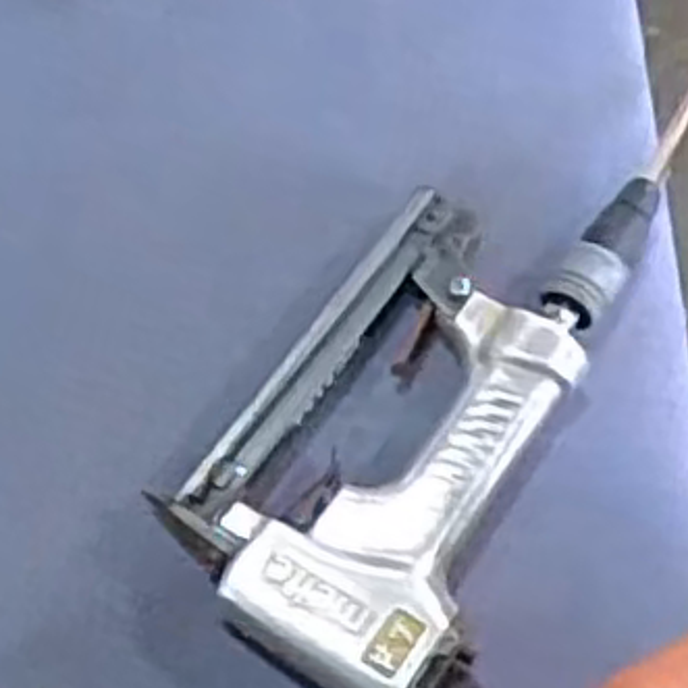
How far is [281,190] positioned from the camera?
60.1 centimetres

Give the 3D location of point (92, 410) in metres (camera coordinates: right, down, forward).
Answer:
(-0.103, 0.027, 0.557)

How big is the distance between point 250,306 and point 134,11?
5.99 inches

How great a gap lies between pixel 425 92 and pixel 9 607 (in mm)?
293

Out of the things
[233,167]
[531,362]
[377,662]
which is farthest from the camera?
[233,167]

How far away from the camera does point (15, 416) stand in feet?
1.821

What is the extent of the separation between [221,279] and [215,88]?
0.310 feet

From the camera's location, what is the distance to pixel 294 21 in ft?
2.065

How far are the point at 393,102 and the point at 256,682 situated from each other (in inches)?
10.59

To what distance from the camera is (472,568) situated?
543 mm

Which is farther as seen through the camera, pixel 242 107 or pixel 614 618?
pixel 242 107

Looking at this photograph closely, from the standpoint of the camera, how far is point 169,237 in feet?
1.933

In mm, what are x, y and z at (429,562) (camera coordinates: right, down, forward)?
(32, 81, 502)

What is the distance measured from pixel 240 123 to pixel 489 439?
0.189m

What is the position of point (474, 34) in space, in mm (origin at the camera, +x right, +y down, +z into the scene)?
(61, -143, 643)

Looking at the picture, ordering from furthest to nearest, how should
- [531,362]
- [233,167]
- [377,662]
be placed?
[233,167] > [531,362] > [377,662]

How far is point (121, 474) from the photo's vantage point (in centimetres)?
54.4

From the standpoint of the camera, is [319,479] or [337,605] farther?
[319,479]

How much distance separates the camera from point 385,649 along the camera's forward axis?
483mm

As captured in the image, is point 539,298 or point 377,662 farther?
point 539,298

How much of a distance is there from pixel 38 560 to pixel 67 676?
4.7 cm

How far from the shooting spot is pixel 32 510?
538 mm

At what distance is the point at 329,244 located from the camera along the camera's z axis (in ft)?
1.922
